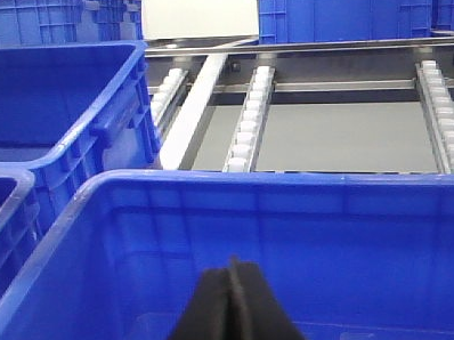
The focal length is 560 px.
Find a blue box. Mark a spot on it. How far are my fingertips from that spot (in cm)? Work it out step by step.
Where the fingertips would meet: at (230, 307), depth: about 11.7 cm
Blue box: at (388, 5), depth: about 128.8 cm
Ahead = object depth - fingertip depth = 128.8 - 11.7 = 117.1 cm
Right of the fingertips: about 37.0 cm
Down from the fingertips: about -37.6 cm
Distance = sqrt(ahead^2 + right^2 + down^2) = sqrt(117.1^2 + 37.0^2 + (-37.6)^2) = 128.4 cm
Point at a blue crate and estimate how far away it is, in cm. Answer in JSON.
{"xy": [434, 286], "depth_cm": 45.9}
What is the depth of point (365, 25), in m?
1.311
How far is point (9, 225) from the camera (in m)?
0.436
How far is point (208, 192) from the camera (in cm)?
45.3
